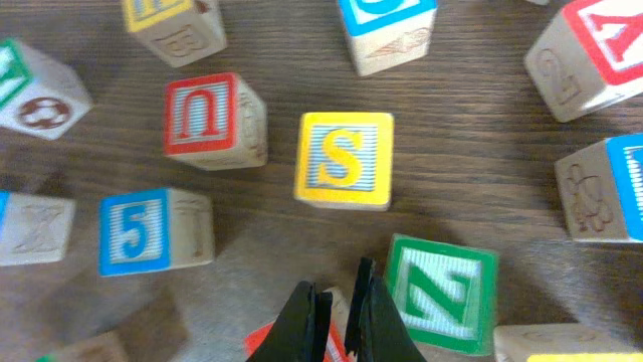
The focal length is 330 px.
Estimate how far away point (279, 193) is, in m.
0.143
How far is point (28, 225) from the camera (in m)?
0.146
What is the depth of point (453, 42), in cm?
13.8
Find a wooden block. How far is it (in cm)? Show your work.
Position in the image: (345, 159)
Edges: (299, 158), (391, 162)
Apparent span = √((391 − 299)² + (162 − 158)²) = 92 px
Physical span ≈ 3.1 cm
Depth = focal length × physical span / apparent span = 330 × 3.1 / 92 = 11.1 cm
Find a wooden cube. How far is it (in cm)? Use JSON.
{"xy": [215, 110], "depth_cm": 12.2}
